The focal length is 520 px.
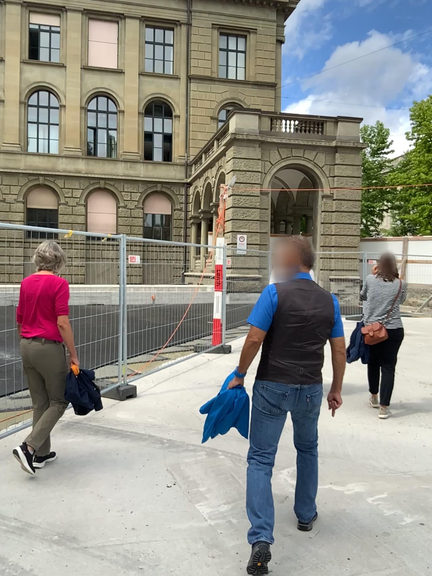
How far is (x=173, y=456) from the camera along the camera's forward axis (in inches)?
168

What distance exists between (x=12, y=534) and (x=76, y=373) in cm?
124

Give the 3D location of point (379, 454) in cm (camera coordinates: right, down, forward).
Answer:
(134, 136, 429)

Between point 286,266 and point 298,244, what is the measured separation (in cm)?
15

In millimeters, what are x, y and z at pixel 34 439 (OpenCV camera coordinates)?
(-1378, 1153, 3990)

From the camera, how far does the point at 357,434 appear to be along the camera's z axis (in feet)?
15.6

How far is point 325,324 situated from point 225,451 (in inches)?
78.5

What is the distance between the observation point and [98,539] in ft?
10.0

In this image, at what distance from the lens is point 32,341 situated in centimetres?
402

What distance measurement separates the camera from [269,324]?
2.83m

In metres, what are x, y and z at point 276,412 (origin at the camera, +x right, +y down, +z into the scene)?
(0.33, 0.67, 2.81)

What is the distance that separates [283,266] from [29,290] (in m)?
2.10

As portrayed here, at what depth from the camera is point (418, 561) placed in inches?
109

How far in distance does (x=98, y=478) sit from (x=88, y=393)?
63 cm

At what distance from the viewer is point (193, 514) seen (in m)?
3.32

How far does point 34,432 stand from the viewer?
13.1 ft

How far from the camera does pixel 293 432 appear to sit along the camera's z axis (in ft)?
9.81

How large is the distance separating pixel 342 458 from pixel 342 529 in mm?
1126
